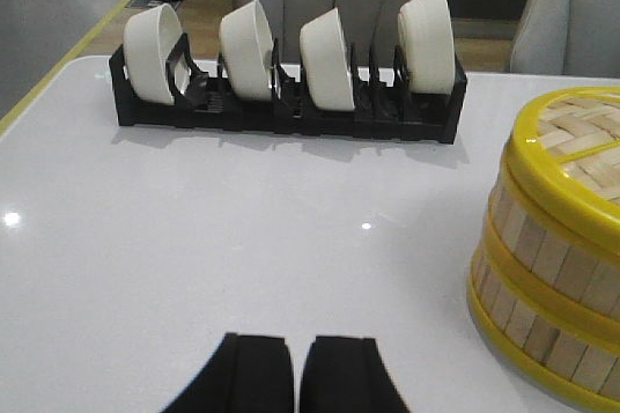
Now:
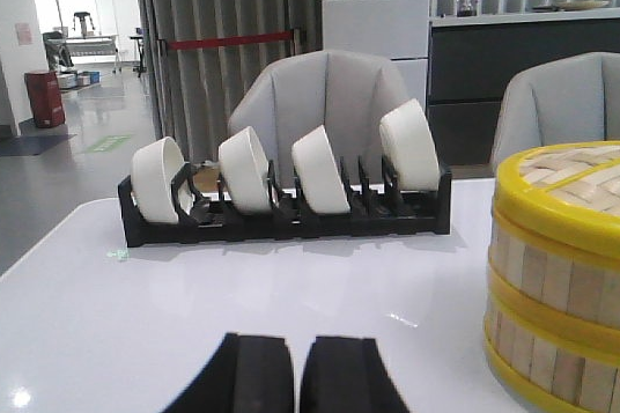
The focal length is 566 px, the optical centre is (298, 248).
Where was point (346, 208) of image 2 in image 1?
[350, 107]
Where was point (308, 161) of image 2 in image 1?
[316, 50]
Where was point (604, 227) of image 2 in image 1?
[609, 220]
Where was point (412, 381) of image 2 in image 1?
[394, 317]
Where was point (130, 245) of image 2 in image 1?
[121, 123]
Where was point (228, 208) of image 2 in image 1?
[227, 93]
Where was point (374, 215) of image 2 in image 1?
[379, 117]
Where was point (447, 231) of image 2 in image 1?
[451, 141]
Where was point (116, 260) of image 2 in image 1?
[107, 141]
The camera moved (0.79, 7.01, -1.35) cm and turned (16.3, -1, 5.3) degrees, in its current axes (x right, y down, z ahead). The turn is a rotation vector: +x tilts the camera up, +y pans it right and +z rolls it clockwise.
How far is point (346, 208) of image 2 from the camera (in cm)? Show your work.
Same point in image 1: (350, 107)
Lens distortion: small
Corrected for the turn = (350, 107) rotated by (-16.3, 1, -5.3) degrees = (353, 266)
Parallax in y = 266 - 208 = 58 px
Pixels from centre = 266 - 248 = 18 px
Depth = (focal length * move down - pixels from centre * move ahead) / parallax = (566 * 7.01 - 18 * (-1.35)) / 58 = (3967.66 - (-24.3)) / 58 = 3991.96 / 58 = 68.8 cm
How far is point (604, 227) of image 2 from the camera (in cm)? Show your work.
Same point in image 1: (609, 220)
Lens distortion: small
Corrected for the turn = (609, 220) rotated by (-16.3, 1, -5.3) degrees = (632, 353)
Parallax in y = 353 - 227 = 126 px
Pixels from centre = 353 - 248 = 105 px
Depth = (focal length * move down - pixels from centre * move ahead) / parallax = (566 * 7.01 - 105 * (-1.35)) / 126 = (3967.66 - (-141.75)) / 126 = 4109.41 / 126 = 32.6 cm
